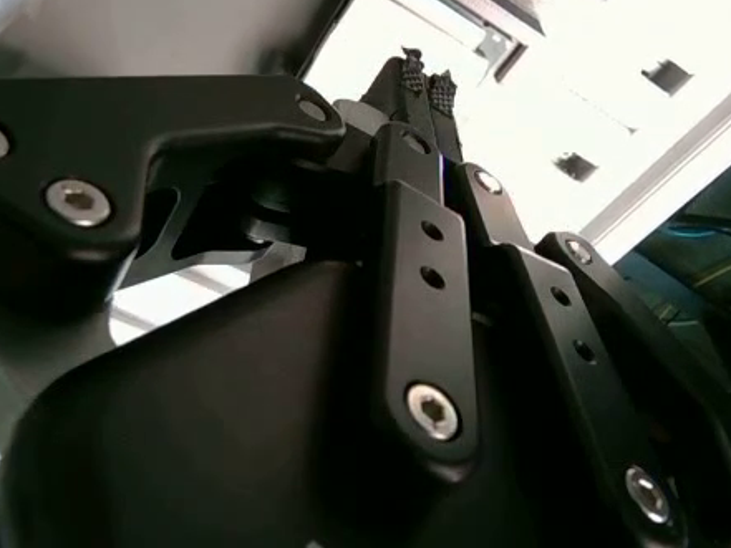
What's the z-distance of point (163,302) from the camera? About 0.27 metres
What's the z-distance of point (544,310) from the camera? About 0.10 metres
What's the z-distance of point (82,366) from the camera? About 0.07 metres
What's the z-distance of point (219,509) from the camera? About 0.06 metres
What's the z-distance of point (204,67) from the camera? About 0.19 metres
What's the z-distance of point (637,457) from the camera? About 0.08 metres
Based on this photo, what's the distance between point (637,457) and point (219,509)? About 0.05 metres
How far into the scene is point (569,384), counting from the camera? About 0.09 metres
